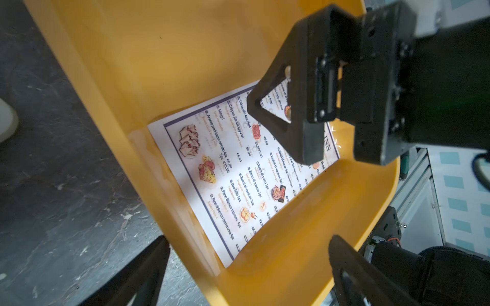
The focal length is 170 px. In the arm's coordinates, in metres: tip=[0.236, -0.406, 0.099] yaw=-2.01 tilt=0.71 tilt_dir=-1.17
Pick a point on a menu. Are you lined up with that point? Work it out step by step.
Menu: pixel (239, 177)
Spot straight below the gripper: (206, 207)
Error right in the image ≈ 0.035 m
Error up in the image ≈ 0.024 m
Image right, in the arm's axes = (cos(yaw), sin(yaw)) = (cos(-2.01), sin(-2.01)) = (-0.425, -0.905)
Image up, in the arm's axes = (-sin(yaw), cos(yaw)) = (0.905, -0.425)
Move = error right · image right + error up · image up = 0.035 · (-0.425, -0.905) + 0.024 · (0.905, -0.425) = (0.007, -0.042) m
Target = tip + move = (0.236, -0.406) + (0.007, -0.042) = (0.243, -0.448) m
Distance to move = √(0.007² + (-0.042)²) = 0.043 m
Lined up (within 0.02 m)? 0.043 ≥ 0.02, so no
